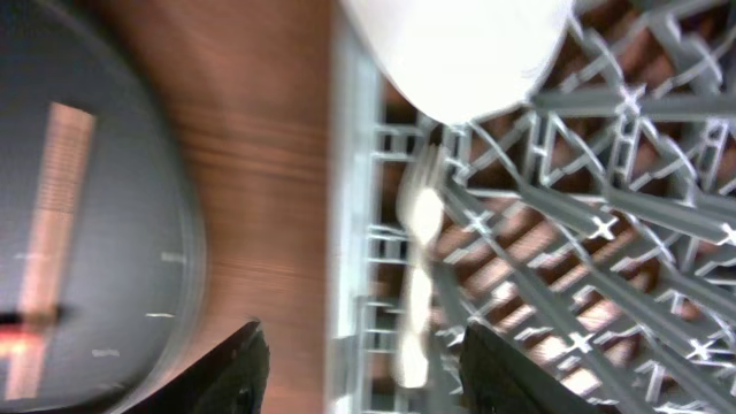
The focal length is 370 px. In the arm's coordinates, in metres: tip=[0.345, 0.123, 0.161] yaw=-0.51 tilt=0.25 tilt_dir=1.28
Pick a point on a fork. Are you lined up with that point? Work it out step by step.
Fork: at (420, 205)
Where the gripper would land: (379, 215)
Error right in the image ≈ 0.025 m
Error up in the image ≈ 0.013 m
Image right, in the arm's axes = (cos(yaw), sin(yaw)) = (cos(-0.51), sin(-0.51)) = (0.873, -0.488)
Image up, in the arm's axes = (-sin(yaw), cos(yaw)) = (0.488, 0.873)
Move = error right × image right + error up × image up = 0.025 × (0.873, -0.488) + 0.013 × (0.488, 0.873) = (0.028, -0.001) m
Goal = tip + move = (0.345, 0.123) + (0.028, -0.001) = (0.373, 0.122) m
Distance to move = √(0.028² + (-0.001)²) = 0.028 m
Lined up (within 0.02 m)? 0.028 ≥ 0.02, so no
